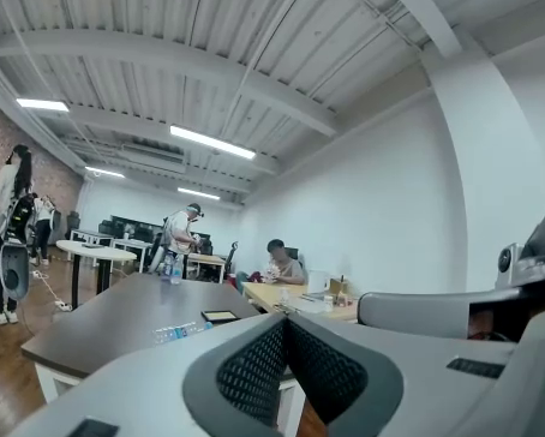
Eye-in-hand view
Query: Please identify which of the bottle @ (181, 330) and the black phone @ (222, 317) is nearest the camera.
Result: The bottle
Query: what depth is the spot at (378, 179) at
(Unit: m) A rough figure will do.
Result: 1.70 meters
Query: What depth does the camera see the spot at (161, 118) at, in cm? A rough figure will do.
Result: 277 centimeters
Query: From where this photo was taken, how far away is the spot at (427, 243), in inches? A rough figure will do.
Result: 45 inches
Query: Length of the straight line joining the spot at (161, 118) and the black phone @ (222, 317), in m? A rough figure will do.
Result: 3.50 meters
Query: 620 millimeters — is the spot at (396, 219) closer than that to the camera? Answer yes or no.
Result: No
